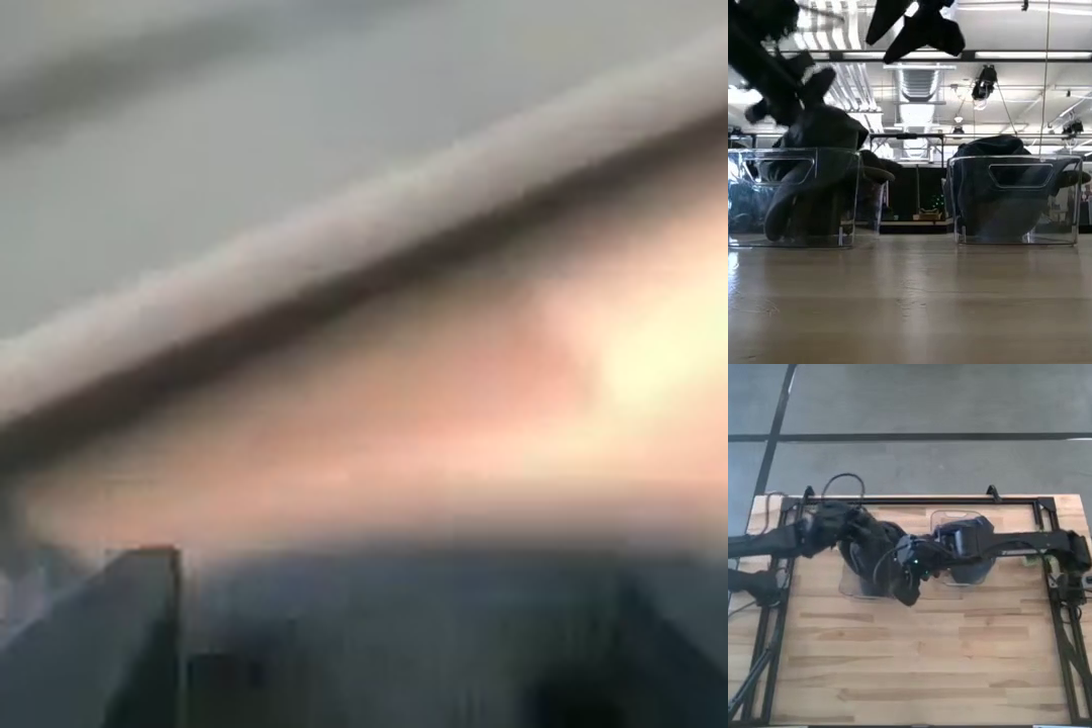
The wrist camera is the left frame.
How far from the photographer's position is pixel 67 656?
0.08 m

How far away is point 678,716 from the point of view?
0.09 m

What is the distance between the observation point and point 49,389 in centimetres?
38.1

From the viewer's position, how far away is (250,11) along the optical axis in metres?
2.03

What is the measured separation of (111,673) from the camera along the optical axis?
0.08 m

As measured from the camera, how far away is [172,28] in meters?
1.97
